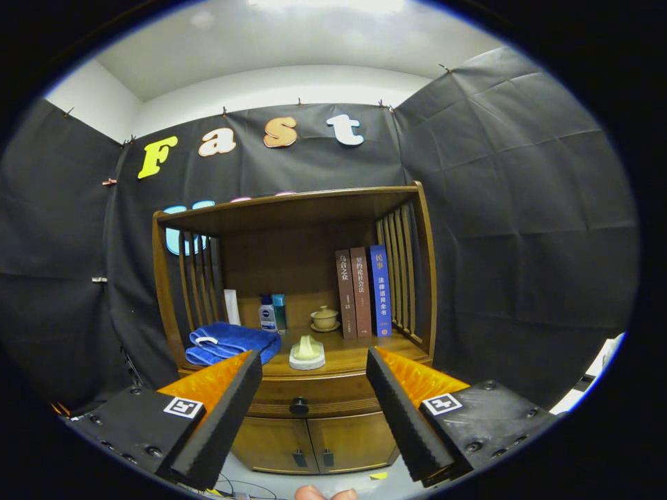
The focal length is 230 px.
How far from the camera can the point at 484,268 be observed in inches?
31.34

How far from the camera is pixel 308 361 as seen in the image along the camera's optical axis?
0.389 meters

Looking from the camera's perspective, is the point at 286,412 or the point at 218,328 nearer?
the point at 286,412

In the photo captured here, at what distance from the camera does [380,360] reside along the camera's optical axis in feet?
0.386

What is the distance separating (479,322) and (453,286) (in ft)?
0.785

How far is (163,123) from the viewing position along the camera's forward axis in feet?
3.588

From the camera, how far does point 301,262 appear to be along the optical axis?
2.378 ft

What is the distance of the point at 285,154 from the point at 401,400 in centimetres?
129.9

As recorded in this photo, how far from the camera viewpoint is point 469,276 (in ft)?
2.858

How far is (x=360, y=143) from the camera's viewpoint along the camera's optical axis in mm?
1219

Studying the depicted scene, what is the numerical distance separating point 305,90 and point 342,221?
1.444 metres

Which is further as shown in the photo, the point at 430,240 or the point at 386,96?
the point at 386,96

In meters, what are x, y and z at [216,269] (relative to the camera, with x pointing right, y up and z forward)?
(-0.379, -0.069, 0.669)

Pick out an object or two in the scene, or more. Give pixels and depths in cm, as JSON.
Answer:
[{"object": "dark round knob", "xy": [299, 407], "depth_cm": 31.2}, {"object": "lidded cup", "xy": [324, 319], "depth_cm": 62.0}, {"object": "wooden cabinet", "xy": [294, 207], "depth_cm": 46.1}, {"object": "scrubbing brush", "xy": [306, 353], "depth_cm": 40.2}, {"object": "countertop", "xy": [353, 355], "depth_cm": 44.3}, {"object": "white tube", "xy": [231, 307], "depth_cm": 62.3}]

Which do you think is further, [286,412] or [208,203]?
[208,203]

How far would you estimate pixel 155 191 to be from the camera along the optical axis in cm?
99.0

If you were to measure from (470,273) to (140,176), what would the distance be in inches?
75.83

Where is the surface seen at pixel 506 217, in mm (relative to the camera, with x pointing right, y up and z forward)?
(676, 154, 687)
